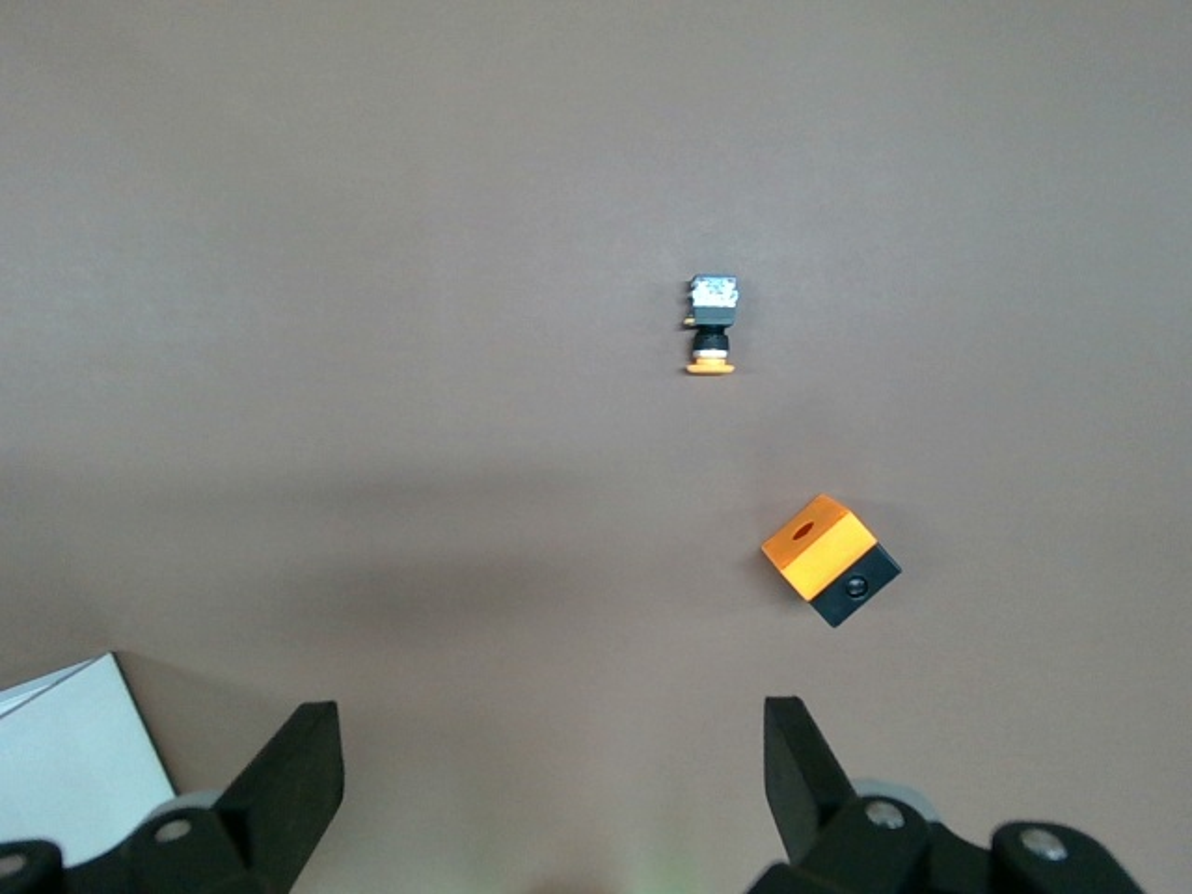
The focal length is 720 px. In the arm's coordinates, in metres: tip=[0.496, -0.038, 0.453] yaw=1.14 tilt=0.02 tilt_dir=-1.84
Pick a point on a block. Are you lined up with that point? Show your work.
Block: pixel (829, 557)
Where the gripper would land: (595, 455)
Gap right in the picture ≈ 0.181 m
Gap up in the picture ≈ -0.072 m
Picture right, in the arm's axes = (cos(yaw), sin(yaw)) = (cos(1.14), sin(1.14)) = (0.418, 0.909)
Picture up, in the arm's axes = (-sin(yaw), cos(yaw)) = (-0.909, 0.418)
Move = gap right * picture right + gap up * picture up = 0.181 * (0.418, 0.909) + (-0.072) * (-0.909, 0.418) = (0.141, 0.134) m
Goal = tip + move = (0.496, -0.038) + (0.141, 0.134) = (0.637, 0.096) m
Length of the move = sqrt(0.141^2 + 0.134^2) = 0.195 m
Lined up (within 0.02 m)? 0.195 >= 0.02, so no
